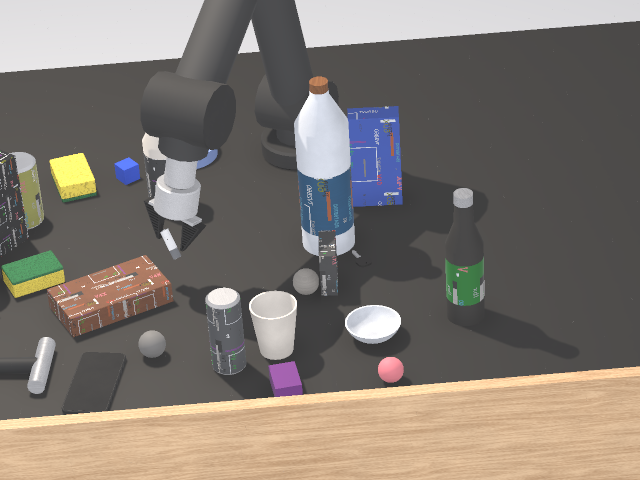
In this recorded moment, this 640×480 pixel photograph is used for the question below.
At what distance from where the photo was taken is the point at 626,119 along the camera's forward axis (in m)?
3.893

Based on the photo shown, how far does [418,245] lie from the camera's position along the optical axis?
141.83 inches

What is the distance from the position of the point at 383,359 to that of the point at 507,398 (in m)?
0.421

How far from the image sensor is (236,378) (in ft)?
10.938

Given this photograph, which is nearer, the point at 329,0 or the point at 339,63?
the point at 339,63

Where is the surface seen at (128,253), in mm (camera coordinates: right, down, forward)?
(-321, 23, 3631)

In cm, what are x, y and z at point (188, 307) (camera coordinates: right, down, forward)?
(-21.2, 10.9, 349.4)

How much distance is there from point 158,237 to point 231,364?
0.297 m

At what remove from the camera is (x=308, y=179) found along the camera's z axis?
3.513 meters

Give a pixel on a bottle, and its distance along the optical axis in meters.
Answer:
(464, 264), 3.344 meters

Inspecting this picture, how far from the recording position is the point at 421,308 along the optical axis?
136.09 inches

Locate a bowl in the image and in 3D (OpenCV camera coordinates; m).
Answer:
[373,323], at (0.085, 0.132, 3.422)

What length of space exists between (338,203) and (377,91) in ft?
1.767

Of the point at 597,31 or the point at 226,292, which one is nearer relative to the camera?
the point at 226,292

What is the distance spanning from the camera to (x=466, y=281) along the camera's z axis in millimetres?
3362

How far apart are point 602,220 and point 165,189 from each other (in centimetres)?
75.1

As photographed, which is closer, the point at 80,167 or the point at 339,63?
the point at 80,167

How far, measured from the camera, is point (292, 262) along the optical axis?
358.2 cm

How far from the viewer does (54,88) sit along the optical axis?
161.42 inches
